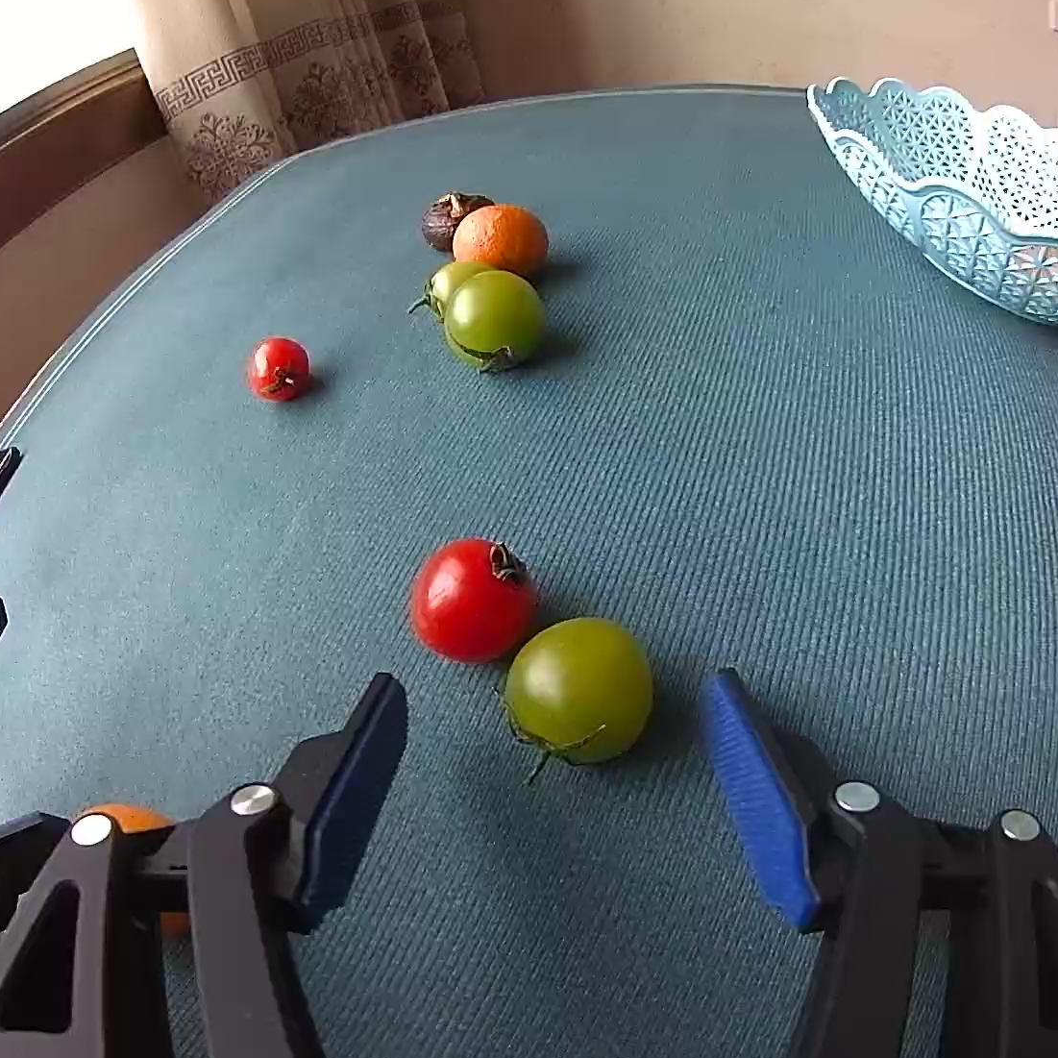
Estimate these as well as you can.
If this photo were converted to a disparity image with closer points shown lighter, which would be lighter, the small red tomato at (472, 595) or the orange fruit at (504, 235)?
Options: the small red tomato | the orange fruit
the small red tomato
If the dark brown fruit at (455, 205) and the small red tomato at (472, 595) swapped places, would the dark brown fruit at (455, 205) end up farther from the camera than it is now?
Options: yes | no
no
